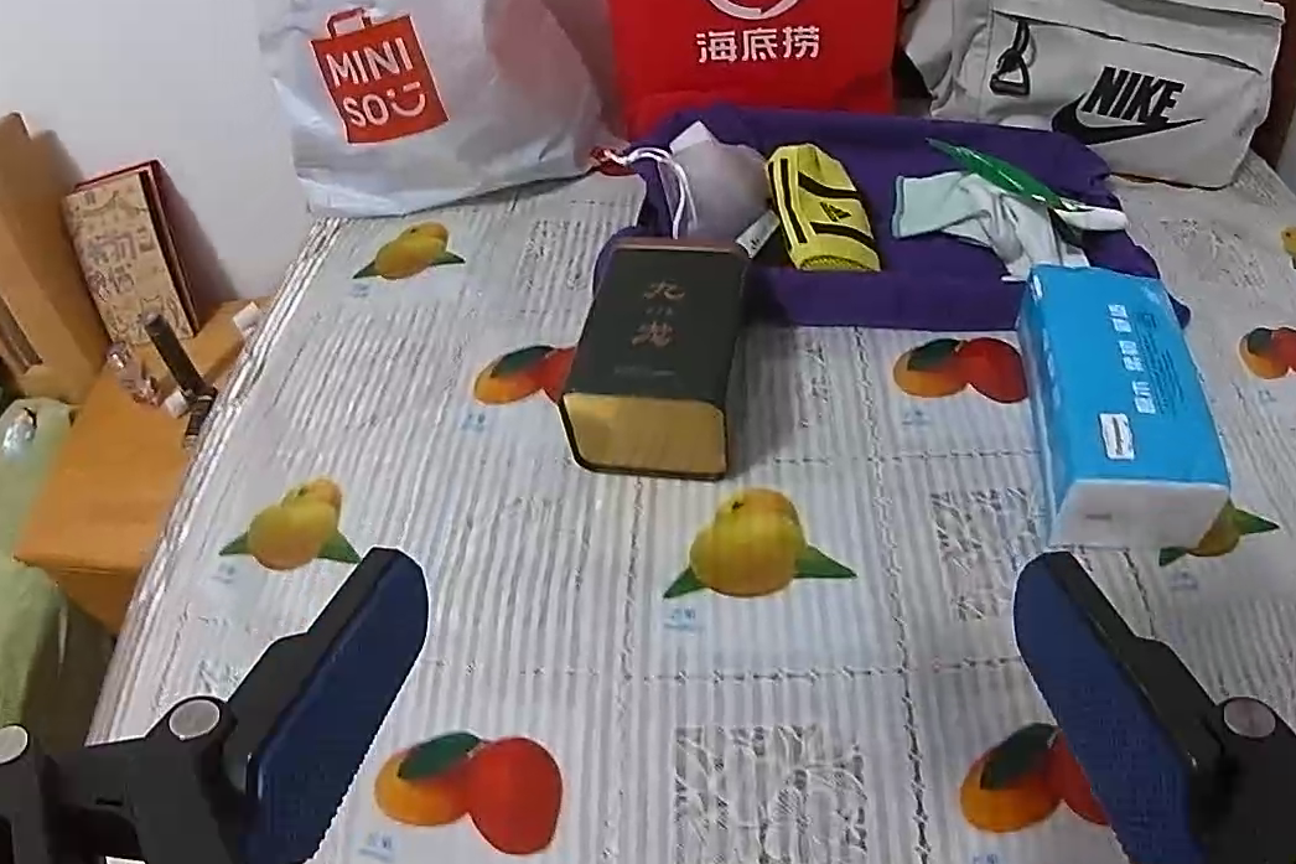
Prompt: Which way must the purple cloth @ (970, 285) move to reach the white Miniso plastic bag @ (400, 6), left or right?
Response: left

Prompt: Without touching the camera, which way should the grey Nike bag @ (1094, 74) be moved sideways so that it's centred horizontally in the frame?
Response: left

Prompt: If the robot picked up the grey Nike bag @ (1094, 74) and carried it to the blue tissue pack, would that object end up farther from the camera or closer to it than where it started?
Response: closer

Prompt: Which horizontal direction should the blue tissue pack be moved so that it is in the centre of the image, not off to one side?
Response: left

Prompt: If the robot picked up the grey Nike bag @ (1094, 74), would it need to carry it left or right to reach the translucent drawstring bag @ (716, 186)?
Response: left

Prompt: Compared with the blue tissue pack, is the yellow pouch down or up in the picture?
Response: up

